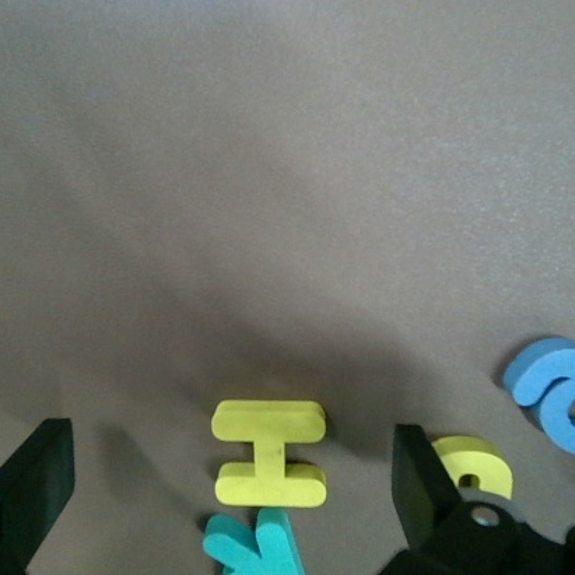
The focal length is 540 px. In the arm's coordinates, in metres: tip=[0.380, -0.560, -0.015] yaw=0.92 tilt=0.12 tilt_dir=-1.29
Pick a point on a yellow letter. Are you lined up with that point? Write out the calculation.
Yellow letter: pixel (269, 453)
Going straight down, the gripper lands at: (234, 450)
Error right in the picture ≈ 0.012 m
Error up in the picture ≈ 0.006 m
Picture right, in the arm's axes = (cos(yaw), sin(yaw)) = (cos(0.92), sin(0.92)) = (0.606, 0.796)
Picture up, in the arm's axes = (-sin(yaw), cos(yaw)) = (-0.796, 0.606)
Move = error right * picture right + error up * picture up = 0.012 * (0.606, 0.796) + 0.006 * (-0.796, 0.606) = (0.002, 0.013) m
New position = tip + move = (0.380, -0.560) + (0.002, 0.013) = (0.382, -0.547) m
Length of the move = sqrt(0.002^2 + 0.013^2) = 0.013 m
Lined up (within 0.02 m)? 0.013 < 0.02, so yes
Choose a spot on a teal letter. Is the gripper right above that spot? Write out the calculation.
Teal letter: pixel (258, 547)
Going straight down, the gripper lands at: (234, 450)
Error right in the picture ≈ 0.007 m
Error up in the picture ≈ -0.026 m
Picture right, in the arm's axes = (cos(yaw), sin(yaw)) = (cos(0.92), sin(0.92)) = (0.606, 0.796)
Picture up, in the arm's axes = (-sin(yaw), cos(yaw)) = (-0.796, 0.606)
Move = error right * picture right + error up * picture up = 0.007 * (0.606, 0.796) + (-0.026) * (-0.796, 0.606) = (0.025, -0.010) m
New position = tip + move = (0.380, -0.560) + (0.025, -0.010) = (0.405, -0.570) m
Length of the move = sqrt(0.025^2 + (-0.010)^2) = 0.027 m
Lined up (within 0.02 m)? 0.027 >= 0.02, so no
